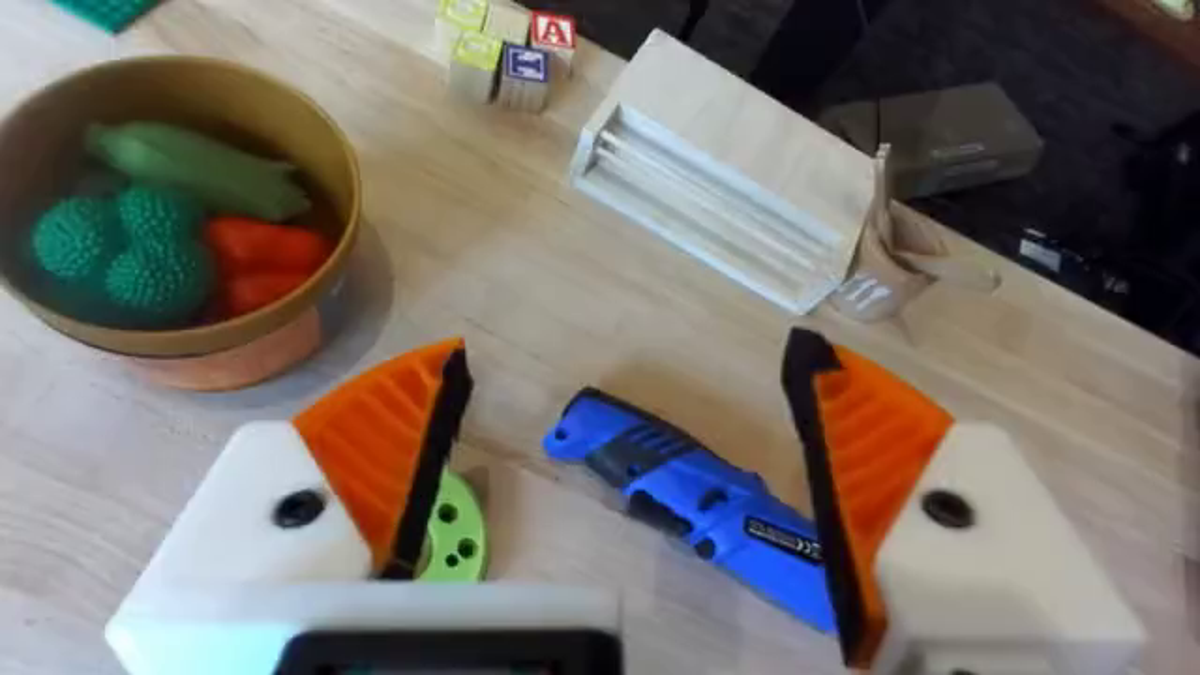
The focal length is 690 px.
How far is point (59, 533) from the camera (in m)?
0.304
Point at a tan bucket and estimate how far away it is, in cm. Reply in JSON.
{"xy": [224, 347], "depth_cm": 27.4}
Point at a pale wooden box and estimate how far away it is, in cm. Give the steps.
Position in the image: (734, 179)
Edges: (604, 100), (854, 251)
Span in pixels = √((854 − 604)² + (251 − 100)²) = 292 px
Actual span ≈ 18.3 cm
Depth = focal length × actual span ÷ span in pixels = 690 × 18.3 ÷ 292 = 43.2 cm
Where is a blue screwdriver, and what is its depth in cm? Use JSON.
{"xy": [694, 497], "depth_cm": 34.2}
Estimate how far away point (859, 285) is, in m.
0.445
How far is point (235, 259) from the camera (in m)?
0.307
